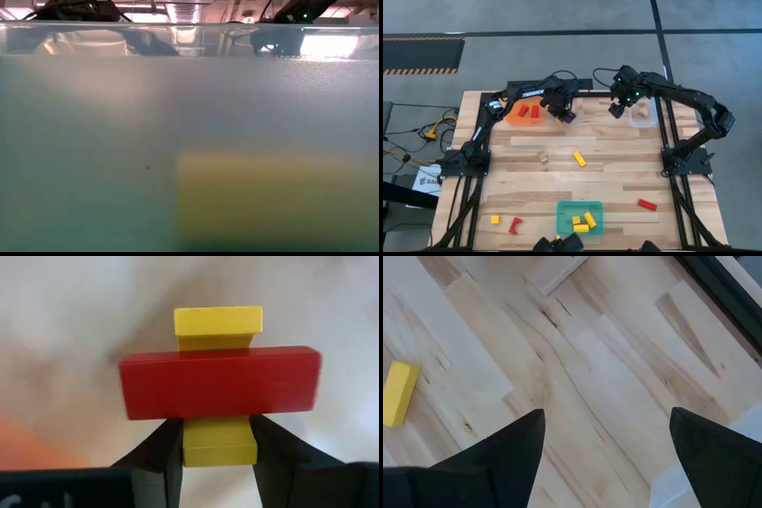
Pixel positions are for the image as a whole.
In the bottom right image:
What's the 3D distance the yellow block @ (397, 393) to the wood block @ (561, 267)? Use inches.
9.3 inches
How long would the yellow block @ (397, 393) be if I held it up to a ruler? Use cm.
7.8 centimetres
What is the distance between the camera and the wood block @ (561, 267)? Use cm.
25.7 centimetres
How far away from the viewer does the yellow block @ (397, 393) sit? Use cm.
27.0 centimetres
